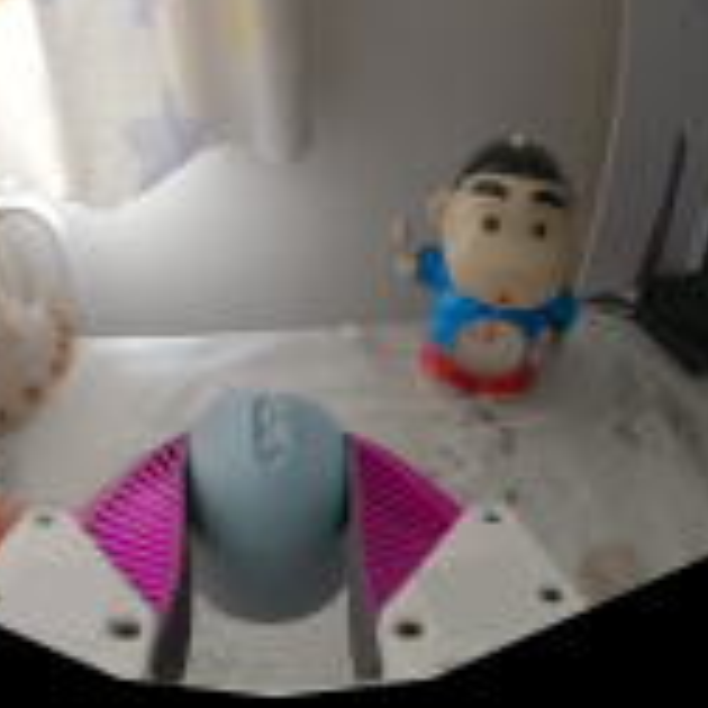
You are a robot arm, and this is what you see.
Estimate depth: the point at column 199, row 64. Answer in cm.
48.8 centimeters
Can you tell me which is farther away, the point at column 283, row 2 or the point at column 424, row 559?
the point at column 283, row 2
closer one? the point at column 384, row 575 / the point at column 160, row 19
the point at column 384, row 575
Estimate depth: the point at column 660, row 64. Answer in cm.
51.0 centimeters
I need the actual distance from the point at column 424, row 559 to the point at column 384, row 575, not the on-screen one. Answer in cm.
1.0 centimeters
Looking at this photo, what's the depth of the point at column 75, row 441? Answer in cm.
37.6 centimeters
